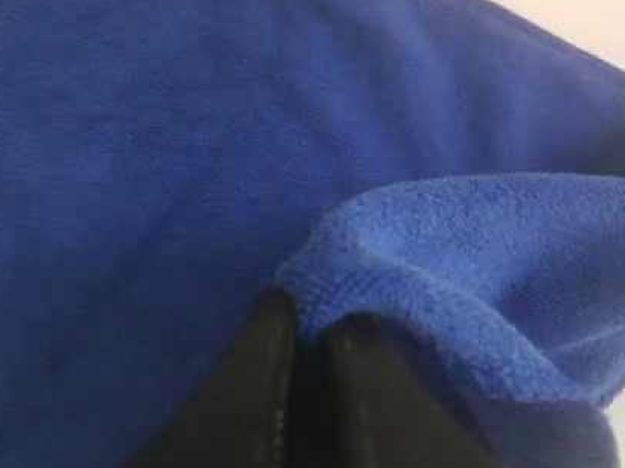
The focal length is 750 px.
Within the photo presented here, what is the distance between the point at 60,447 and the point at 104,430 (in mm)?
13

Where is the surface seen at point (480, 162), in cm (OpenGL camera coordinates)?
(5.2, 2.2, -23.2)

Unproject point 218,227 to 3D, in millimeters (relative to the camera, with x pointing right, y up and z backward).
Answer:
(-29, 2, -230)

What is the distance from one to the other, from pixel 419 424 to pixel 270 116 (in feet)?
0.523

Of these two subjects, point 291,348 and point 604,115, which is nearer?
point 291,348

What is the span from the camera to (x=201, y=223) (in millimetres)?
229

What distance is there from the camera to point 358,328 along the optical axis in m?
0.103

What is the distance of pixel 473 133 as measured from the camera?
0.759 ft

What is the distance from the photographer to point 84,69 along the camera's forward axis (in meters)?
0.228

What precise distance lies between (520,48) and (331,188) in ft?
0.242

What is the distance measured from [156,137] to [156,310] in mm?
52

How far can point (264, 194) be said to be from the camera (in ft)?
0.754

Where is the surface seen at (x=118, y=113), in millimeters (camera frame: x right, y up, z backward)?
(-60, 37, -229)

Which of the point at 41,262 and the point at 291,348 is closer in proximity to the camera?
the point at 291,348

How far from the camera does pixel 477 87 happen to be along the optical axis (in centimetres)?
23.1

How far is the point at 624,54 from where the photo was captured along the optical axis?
233mm

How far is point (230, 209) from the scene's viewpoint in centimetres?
23.0

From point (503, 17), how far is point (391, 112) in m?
0.047

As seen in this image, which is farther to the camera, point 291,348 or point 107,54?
point 107,54

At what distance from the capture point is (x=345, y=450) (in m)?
0.083

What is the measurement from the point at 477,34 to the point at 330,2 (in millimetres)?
47
